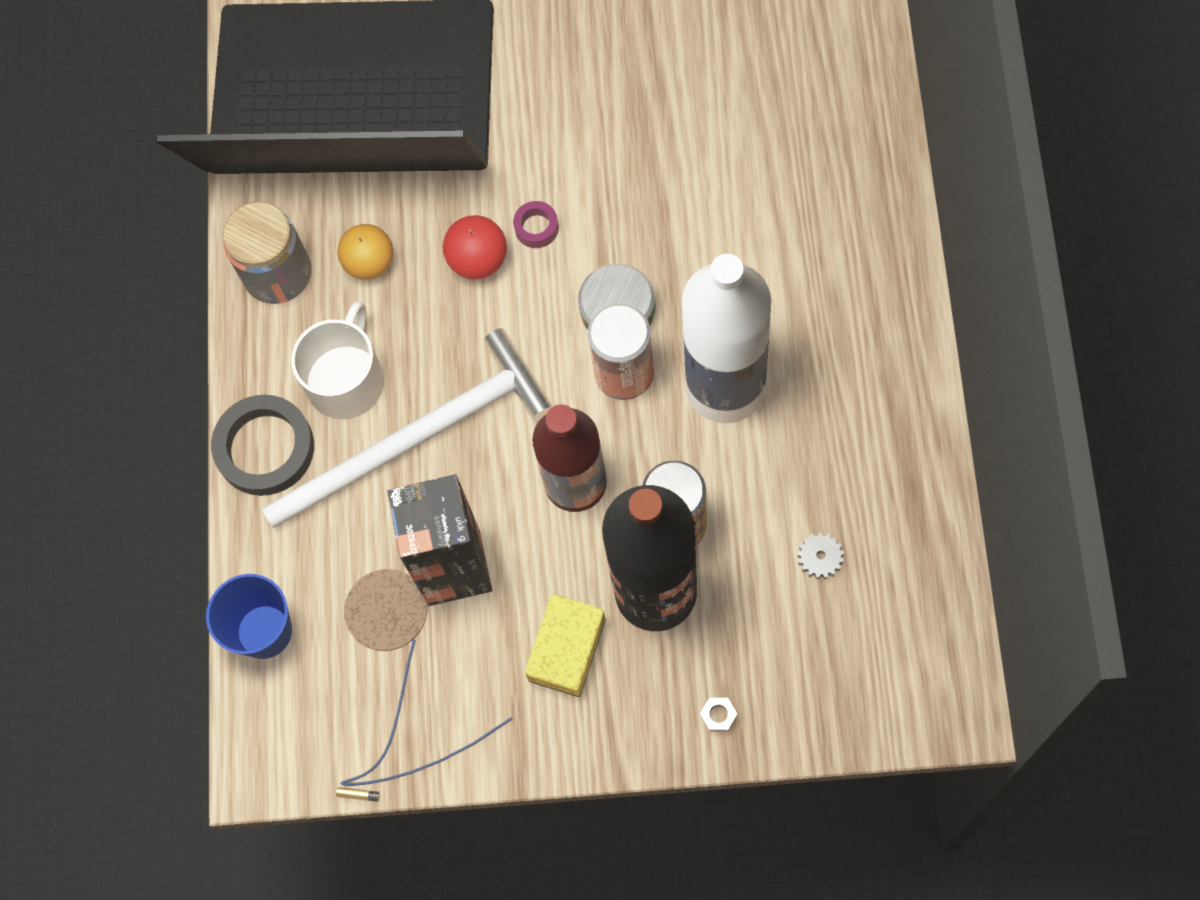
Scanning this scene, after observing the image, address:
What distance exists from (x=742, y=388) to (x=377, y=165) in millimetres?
511

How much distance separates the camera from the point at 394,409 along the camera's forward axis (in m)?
2.092

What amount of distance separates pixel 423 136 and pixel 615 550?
0.509 metres

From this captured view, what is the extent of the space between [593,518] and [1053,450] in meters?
0.585

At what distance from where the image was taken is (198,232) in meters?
2.932

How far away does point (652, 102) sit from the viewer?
2198 millimetres

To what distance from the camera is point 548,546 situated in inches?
79.93

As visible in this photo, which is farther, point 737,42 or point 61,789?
point 61,789

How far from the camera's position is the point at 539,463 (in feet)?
6.338

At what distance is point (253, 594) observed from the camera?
1.994m

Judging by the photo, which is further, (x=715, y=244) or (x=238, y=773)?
(x=715, y=244)

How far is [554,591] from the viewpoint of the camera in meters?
2.013

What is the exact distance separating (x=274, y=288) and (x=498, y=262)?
9.87 inches

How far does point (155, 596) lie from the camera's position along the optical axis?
274.4 cm

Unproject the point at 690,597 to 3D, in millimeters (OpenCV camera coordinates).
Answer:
(93, 152, 1939)

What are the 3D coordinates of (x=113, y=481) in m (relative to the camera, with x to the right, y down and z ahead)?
(-0.724, 0.047, 2.806)
